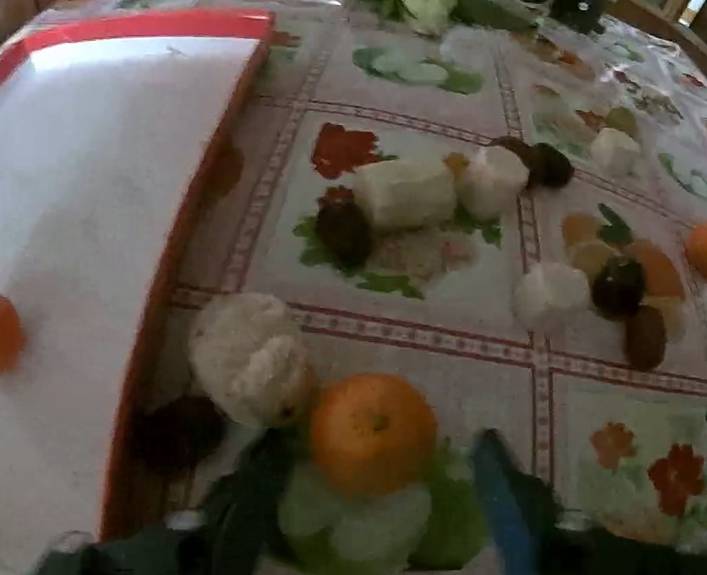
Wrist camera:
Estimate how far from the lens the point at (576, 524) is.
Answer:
about 0.065m
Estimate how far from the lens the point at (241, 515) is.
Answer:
about 0.076m
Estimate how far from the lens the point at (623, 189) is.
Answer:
about 0.215m
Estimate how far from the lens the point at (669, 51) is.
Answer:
about 0.410m
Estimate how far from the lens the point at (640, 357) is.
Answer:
about 0.143m
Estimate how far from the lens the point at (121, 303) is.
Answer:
about 0.134m
